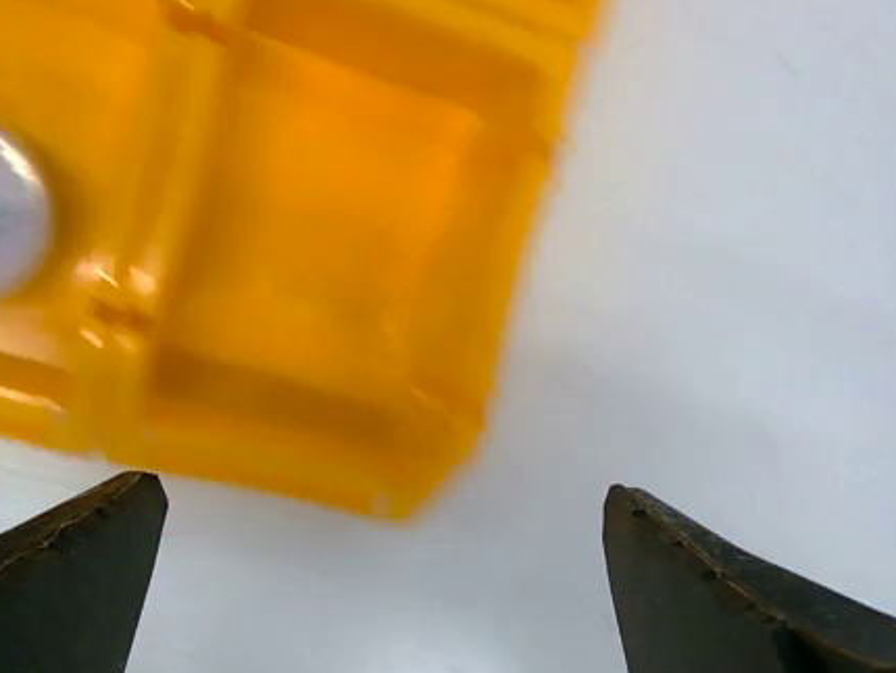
> Looking down the gripper's axis, how far ahead of the tips is the orange-yellow tray @ (282, 105)? I need it in cm.
21.0 centimetres
> How far across, left or right, is the orange-yellow tray @ (282, 105) from the jaws? I need it in cm.
4.6 centimetres left
